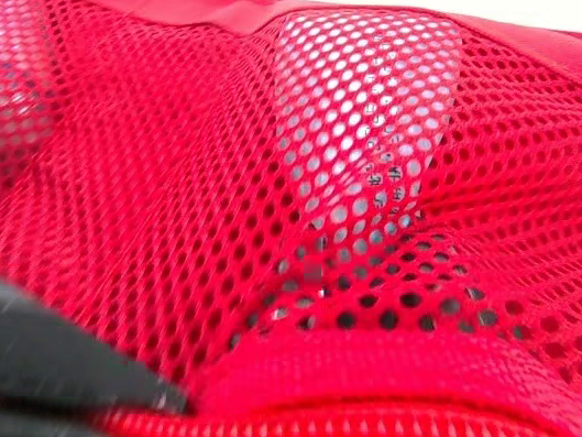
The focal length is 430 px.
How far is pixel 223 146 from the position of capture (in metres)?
0.113

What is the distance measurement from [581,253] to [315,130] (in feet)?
0.245

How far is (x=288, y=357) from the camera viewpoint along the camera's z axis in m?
0.065

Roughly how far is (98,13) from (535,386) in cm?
16.8

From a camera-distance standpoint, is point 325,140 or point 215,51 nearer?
point 325,140

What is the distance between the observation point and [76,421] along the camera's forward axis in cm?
5.8

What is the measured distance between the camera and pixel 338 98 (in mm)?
103

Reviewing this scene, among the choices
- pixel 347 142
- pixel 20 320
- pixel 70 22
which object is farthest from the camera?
pixel 70 22

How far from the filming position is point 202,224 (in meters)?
0.101

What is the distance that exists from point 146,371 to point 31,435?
0.070ft

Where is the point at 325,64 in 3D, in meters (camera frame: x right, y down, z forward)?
(0.009, -0.040, 0.109)

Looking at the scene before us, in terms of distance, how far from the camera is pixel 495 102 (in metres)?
0.104

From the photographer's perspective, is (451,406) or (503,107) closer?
(451,406)

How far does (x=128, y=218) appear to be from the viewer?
11.2 centimetres

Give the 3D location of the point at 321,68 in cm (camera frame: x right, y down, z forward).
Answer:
(0.8, -4.0, 11.3)

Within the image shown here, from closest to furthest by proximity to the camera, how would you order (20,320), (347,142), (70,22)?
(20,320) < (347,142) < (70,22)

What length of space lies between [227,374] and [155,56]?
121 mm

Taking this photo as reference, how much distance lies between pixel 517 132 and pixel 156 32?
0.420ft

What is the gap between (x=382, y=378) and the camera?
0.199 ft

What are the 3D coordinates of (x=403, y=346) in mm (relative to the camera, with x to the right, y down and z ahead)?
(17, 20, 67)

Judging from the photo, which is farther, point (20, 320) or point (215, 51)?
point (215, 51)

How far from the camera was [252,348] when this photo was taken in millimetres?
73
